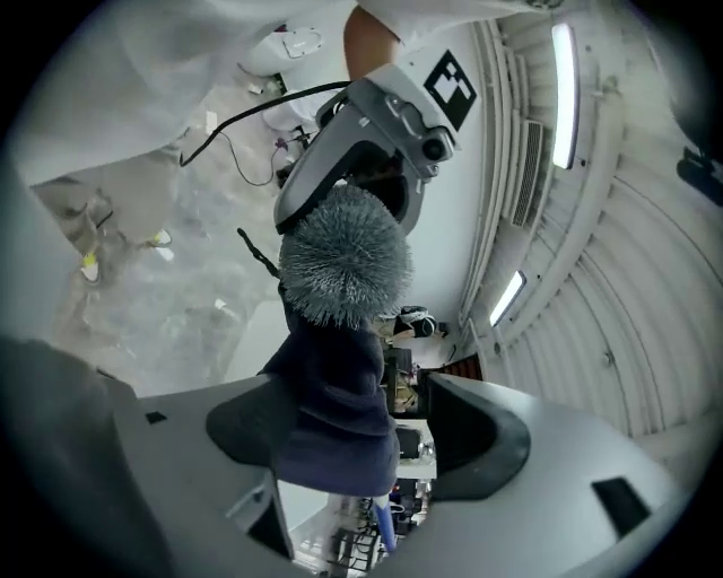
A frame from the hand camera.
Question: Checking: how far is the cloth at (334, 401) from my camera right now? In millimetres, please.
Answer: 87 millimetres

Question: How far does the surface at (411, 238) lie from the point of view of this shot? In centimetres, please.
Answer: 249.0 centimetres

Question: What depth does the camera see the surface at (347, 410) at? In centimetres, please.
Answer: 8.9 centimetres

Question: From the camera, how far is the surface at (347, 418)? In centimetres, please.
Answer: 8.8 centimetres

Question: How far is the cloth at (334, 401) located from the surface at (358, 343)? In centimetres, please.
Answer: 3.7 centimetres

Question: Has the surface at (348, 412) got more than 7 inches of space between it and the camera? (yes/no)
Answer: No

